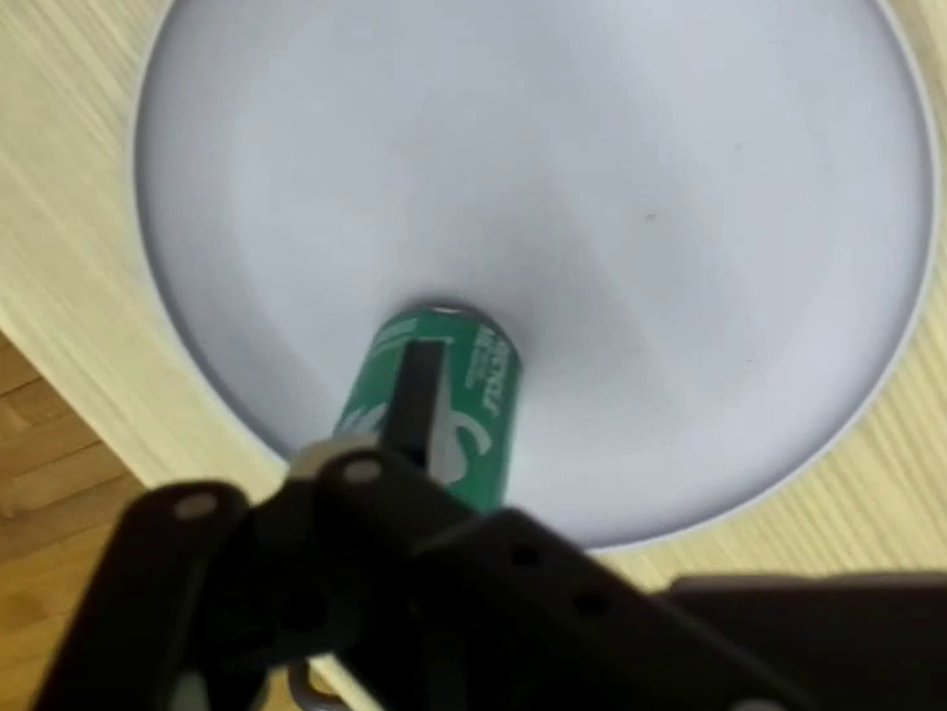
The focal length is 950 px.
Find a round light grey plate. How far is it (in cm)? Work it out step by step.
Pixel: (537, 136)
Opposite edges: (155, 41), (924, 279)
Apparent span = √((924 − 155)² + (279 − 41)²) = 805 px
Actual span ≈ 25.8 cm
Distance from the camera = focal length × actual span ÷ apparent span = 950 × 25.8 ÷ 805 = 30.4 cm
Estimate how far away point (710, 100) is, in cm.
29.7
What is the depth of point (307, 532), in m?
0.113
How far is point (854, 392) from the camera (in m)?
0.332
